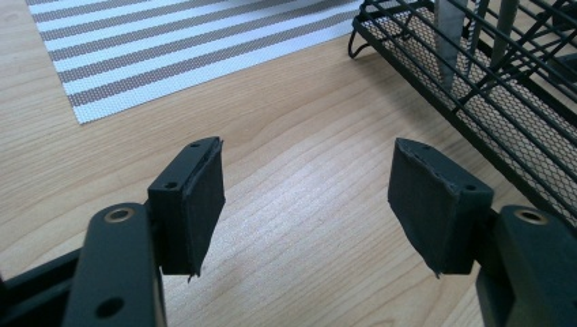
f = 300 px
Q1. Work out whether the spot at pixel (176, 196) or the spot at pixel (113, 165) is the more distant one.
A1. the spot at pixel (113, 165)

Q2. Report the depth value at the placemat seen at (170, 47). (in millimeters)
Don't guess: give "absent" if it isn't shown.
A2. ~214 mm

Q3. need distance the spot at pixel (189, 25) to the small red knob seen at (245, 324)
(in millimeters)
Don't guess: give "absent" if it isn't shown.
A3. absent

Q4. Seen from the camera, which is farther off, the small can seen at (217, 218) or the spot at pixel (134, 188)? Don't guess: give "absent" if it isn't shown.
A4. absent

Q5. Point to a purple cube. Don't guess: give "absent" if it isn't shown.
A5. absent

